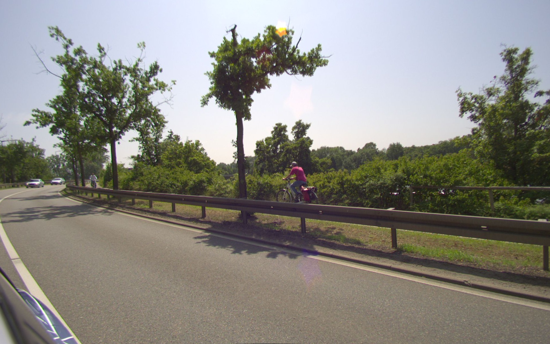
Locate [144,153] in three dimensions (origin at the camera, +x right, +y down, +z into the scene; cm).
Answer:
(-1191, -163, 2701)

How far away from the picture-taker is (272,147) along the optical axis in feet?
64.9

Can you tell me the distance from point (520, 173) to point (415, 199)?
9.62 feet

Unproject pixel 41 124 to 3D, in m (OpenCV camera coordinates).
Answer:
(-19.37, -3.83, 24.20)

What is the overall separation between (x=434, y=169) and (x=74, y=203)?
19.0 metres

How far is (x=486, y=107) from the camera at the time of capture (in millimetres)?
9063

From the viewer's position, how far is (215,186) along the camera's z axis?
673 inches

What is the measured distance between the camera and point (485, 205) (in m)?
7.27

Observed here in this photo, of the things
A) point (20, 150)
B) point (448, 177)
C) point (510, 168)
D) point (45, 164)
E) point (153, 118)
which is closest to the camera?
point (448, 177)

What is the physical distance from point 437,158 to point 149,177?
23.0 meters

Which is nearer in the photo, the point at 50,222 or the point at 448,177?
the point at 448,177

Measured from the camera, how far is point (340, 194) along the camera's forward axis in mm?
10256

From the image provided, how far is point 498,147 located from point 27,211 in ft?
64.2

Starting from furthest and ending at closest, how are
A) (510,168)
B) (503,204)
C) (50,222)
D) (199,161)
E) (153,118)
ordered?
1. (199,161)
2. (153,118)
3. (50,222)
4. (510,168)
5. (503,204)

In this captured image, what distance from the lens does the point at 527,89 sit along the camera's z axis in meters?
9.02

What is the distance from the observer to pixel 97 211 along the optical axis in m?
12.5

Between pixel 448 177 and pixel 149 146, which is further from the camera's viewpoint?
pixel 149 146

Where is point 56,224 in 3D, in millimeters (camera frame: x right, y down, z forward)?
(-6862, 1655, 9168)

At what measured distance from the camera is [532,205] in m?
7.14

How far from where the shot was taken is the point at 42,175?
224 ft

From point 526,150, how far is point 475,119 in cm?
164

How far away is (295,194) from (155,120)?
11.4 metres

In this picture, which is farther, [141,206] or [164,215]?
[141,206]
